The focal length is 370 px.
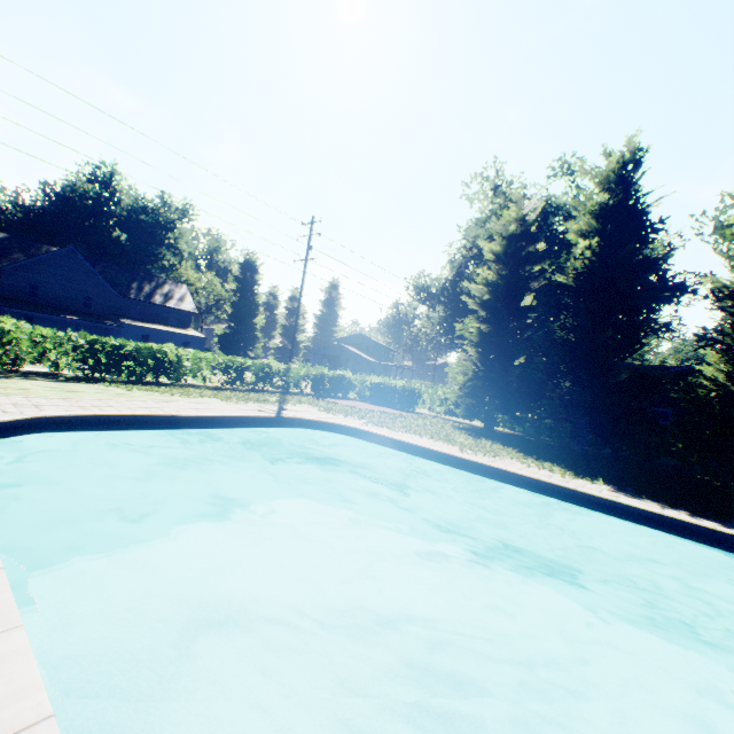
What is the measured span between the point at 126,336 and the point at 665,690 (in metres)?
50.8

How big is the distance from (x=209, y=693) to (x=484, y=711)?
391 centimetres

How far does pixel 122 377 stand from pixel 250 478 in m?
8.29

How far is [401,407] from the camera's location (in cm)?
2452

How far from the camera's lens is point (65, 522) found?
8.62 meters

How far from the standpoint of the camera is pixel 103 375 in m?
16.3

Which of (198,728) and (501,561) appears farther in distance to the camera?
(501,561)

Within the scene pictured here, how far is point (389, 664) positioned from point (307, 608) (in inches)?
77.3

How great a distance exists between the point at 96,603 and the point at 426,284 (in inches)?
1450

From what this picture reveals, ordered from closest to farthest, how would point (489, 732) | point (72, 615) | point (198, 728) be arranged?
1. point (198, 728)
2. point (489, 732)
3. point (72, 615)

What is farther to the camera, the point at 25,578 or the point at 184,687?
the point at 25,578

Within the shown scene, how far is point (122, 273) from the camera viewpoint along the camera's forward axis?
49.8 metres

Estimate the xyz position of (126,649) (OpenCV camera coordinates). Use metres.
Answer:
(-3.72, 4.37, 5.68)

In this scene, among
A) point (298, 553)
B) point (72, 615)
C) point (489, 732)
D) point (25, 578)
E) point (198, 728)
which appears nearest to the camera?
point (198, 728)

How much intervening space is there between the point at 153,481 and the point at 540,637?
991 cm

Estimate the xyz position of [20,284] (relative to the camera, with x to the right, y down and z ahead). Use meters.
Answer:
(-37.31, -8.82, 39.47)

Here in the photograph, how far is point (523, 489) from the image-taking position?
9.66 metres

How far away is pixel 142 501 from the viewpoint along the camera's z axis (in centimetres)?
990

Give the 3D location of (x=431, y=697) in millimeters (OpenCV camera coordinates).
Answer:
(957, 4885, 5418)

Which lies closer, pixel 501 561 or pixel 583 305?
pixel 501 561

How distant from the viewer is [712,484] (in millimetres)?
12531

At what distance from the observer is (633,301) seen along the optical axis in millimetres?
14617

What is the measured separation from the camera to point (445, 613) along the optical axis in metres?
7.57
